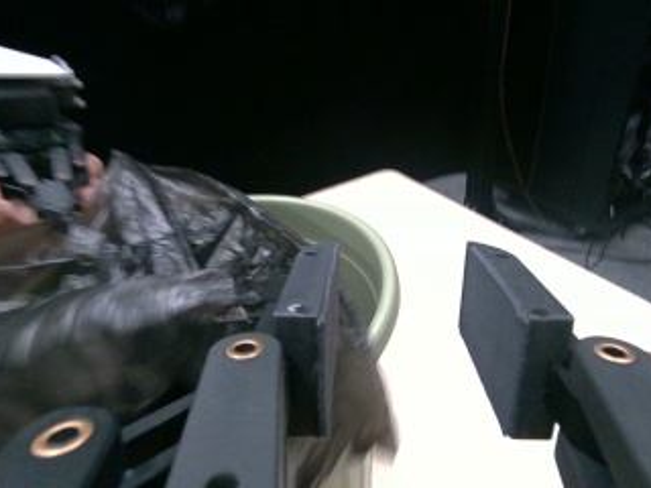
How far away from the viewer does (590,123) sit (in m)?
1.37

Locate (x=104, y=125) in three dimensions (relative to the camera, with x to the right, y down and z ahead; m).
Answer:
(-0.490, -0.266, 1.020)

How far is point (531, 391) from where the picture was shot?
0.07 m

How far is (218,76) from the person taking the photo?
1.10m

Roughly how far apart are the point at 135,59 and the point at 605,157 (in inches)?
55.43

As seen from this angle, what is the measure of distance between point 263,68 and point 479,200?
0.97 m

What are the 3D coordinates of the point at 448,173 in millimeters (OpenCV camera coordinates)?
(469, -266, 1648)

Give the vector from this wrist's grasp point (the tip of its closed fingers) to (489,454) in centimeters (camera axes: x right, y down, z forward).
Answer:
(11.5, 16.3, 23.5)

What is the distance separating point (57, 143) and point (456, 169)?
150.1 centimetres

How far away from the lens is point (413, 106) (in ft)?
4.72

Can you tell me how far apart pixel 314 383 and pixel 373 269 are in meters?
0.19

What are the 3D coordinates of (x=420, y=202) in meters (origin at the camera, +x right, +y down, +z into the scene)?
(0.153, -0.067, 0.700)

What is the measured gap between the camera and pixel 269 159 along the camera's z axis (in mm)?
1256

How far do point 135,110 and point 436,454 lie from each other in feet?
3.24

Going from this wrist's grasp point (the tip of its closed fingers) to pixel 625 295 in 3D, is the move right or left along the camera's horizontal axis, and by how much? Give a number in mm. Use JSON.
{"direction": "right", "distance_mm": 323}

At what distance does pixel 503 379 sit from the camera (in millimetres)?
79

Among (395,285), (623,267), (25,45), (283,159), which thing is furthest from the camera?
(623,267)

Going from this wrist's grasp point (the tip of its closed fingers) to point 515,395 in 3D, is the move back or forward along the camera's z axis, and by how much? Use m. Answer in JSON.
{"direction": "back", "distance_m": 0.037}

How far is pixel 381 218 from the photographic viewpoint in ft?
2.21

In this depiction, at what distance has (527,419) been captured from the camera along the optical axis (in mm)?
75

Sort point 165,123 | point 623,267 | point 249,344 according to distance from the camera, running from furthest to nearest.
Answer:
1. point 623,267
2. point 165,123
3. point 249,344

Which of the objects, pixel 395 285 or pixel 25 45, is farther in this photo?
pixel 25 45

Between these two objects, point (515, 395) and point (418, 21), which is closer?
point (515, 395)

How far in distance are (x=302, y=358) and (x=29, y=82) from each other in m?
0.38

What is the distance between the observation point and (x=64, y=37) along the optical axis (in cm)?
91.7

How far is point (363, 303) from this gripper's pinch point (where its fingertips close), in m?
0.18

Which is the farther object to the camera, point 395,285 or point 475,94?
point 475,94
